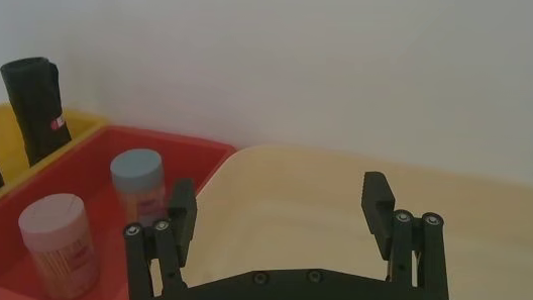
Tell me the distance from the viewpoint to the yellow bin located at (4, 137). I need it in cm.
Roughly 51.0 cm.
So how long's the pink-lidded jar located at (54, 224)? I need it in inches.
Roughly 3.6 in.
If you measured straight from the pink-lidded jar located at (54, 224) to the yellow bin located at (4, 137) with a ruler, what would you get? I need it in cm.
Roughly 26.6 cm.
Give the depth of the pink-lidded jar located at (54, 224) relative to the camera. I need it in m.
Roughly 0.314 m.
